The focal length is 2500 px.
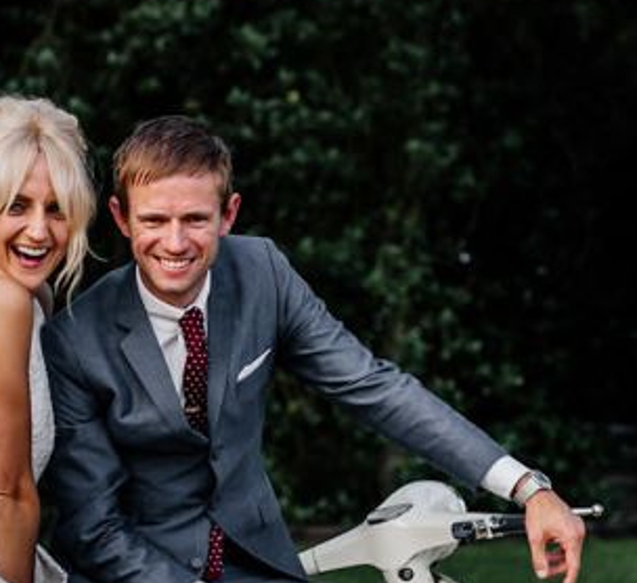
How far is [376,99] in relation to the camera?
591 inches

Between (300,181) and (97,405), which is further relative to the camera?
(300,181)

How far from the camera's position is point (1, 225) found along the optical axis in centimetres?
395

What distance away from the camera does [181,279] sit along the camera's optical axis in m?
4.13

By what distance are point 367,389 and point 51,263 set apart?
68 cm

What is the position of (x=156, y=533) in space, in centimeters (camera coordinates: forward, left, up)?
(413, 27, -40)

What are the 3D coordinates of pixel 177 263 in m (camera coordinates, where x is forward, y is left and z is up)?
(4.11, 0.23, 0.05)

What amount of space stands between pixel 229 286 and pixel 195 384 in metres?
0.19

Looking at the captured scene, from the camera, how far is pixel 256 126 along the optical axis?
14830 mm

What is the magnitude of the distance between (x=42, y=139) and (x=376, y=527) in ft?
2.83

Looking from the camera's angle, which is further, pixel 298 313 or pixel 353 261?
pixel 353 261

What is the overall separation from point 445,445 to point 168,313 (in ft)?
1.75

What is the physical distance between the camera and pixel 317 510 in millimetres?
14981

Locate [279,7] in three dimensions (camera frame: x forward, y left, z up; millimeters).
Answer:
(14957, 232, 1694)

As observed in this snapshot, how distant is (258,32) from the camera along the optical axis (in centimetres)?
1476

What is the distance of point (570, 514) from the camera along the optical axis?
4171 millimetres

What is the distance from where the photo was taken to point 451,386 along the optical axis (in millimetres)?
14945

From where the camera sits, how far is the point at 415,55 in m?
14.8

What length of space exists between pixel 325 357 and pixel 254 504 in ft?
1.07

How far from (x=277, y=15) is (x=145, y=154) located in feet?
35.0
